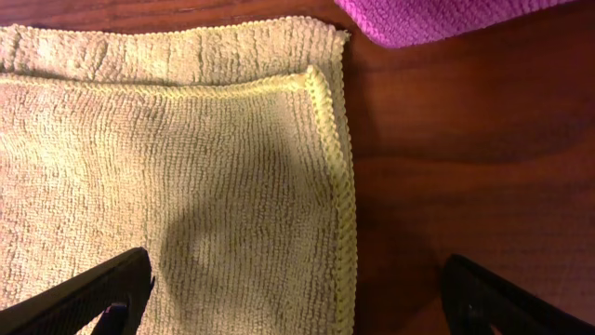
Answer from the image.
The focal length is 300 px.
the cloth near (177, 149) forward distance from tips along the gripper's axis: 0.04 meters
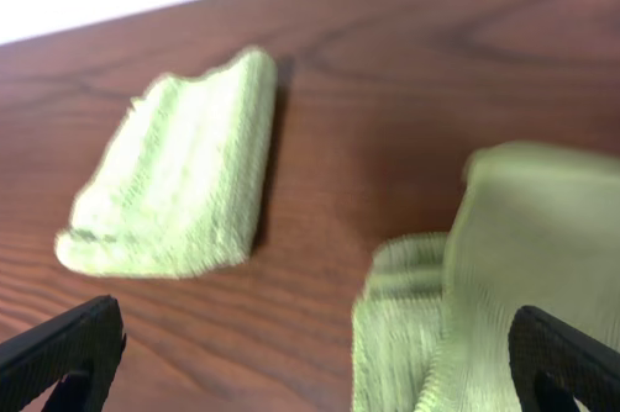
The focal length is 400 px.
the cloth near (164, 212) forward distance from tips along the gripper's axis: 0.17 meters
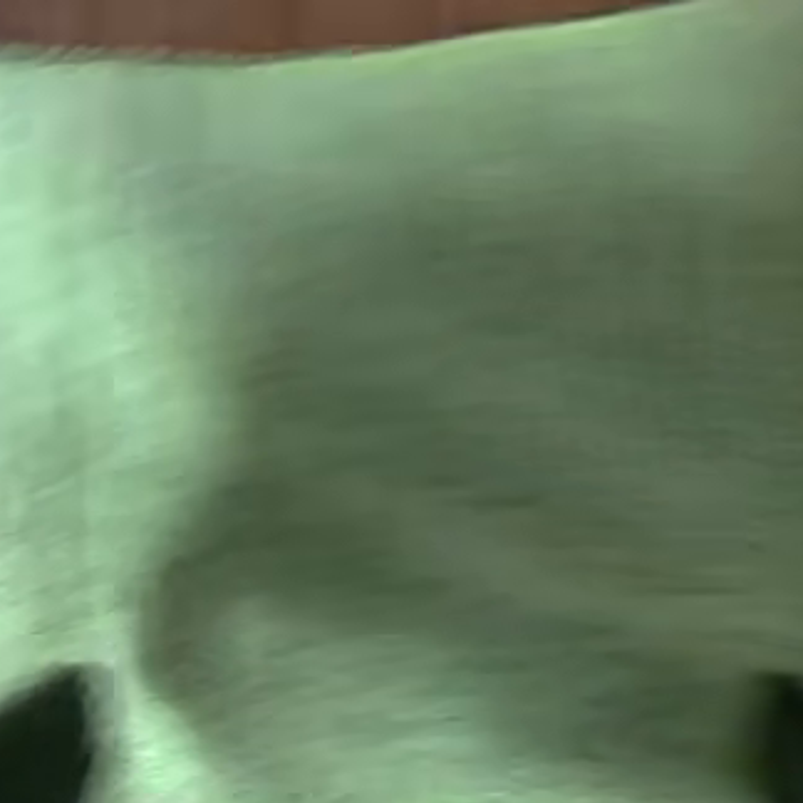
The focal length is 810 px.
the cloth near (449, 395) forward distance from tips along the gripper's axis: 0.02 meters
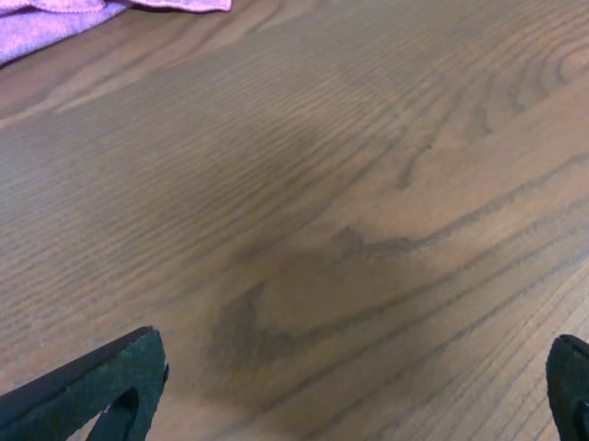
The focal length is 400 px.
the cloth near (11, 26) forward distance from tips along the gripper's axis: 0.23 meters
